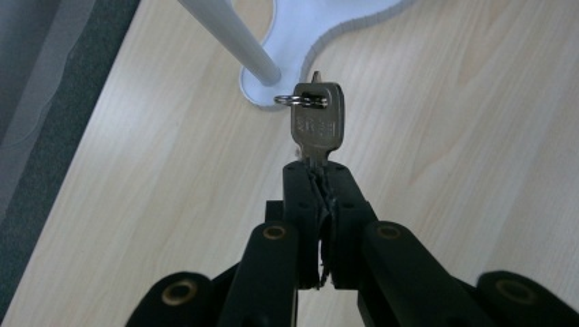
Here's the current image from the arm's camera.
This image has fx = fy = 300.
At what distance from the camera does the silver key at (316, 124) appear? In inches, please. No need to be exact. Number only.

5

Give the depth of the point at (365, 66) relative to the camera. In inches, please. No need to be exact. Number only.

10

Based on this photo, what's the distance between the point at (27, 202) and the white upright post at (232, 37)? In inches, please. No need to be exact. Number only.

54

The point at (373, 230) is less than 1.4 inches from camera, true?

nope

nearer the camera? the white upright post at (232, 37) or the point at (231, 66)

white upright post at (232, 37)

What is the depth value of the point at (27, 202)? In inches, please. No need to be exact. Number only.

45

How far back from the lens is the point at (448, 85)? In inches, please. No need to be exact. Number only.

9

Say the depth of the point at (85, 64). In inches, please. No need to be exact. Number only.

45

